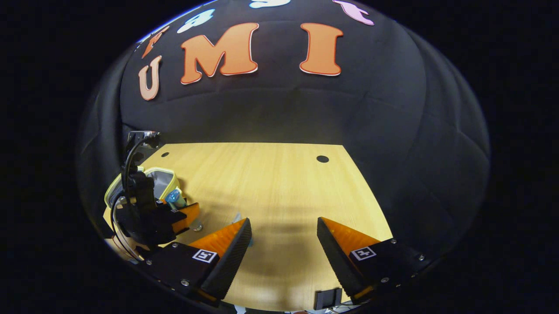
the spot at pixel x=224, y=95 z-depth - 51.2 cm
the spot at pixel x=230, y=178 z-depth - 48.2 cm
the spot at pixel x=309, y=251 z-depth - 25.2 cm
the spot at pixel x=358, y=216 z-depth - 32.7 cm
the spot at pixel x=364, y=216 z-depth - 32.4 cm
